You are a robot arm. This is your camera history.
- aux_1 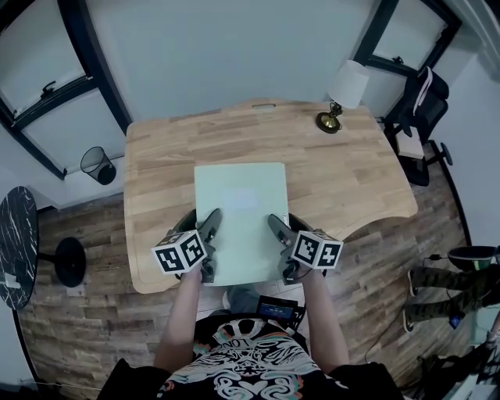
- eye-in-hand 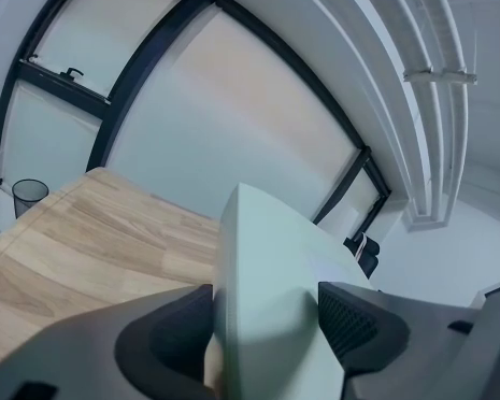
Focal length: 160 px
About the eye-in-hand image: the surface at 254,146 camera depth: 38.5 inches
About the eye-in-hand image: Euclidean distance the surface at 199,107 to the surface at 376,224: 83.2 inches
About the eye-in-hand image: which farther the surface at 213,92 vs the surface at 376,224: the surface at 376,224
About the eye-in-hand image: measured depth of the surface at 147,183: 34.0 inches
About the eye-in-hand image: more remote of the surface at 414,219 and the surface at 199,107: the surface at 414,219
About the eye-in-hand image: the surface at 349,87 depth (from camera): 30.4 inches
